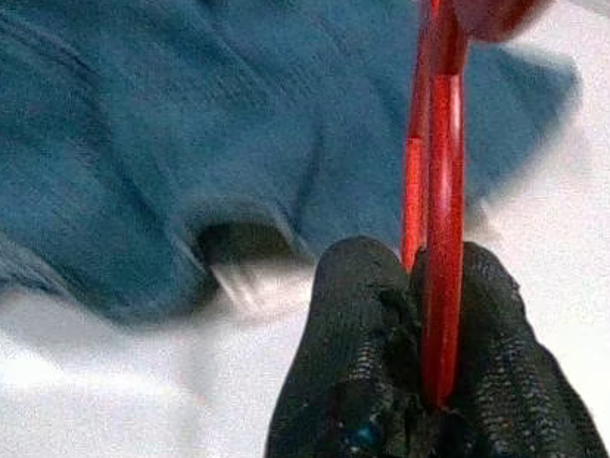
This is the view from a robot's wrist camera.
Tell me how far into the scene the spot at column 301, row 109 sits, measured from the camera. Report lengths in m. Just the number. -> 0.295
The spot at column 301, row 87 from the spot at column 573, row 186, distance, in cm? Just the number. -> 18.6
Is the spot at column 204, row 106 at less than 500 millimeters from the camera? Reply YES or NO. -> YES
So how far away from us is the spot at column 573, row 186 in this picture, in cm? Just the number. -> 36.4
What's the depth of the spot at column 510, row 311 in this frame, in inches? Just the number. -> 2.7
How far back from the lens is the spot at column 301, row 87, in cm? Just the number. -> 30.7
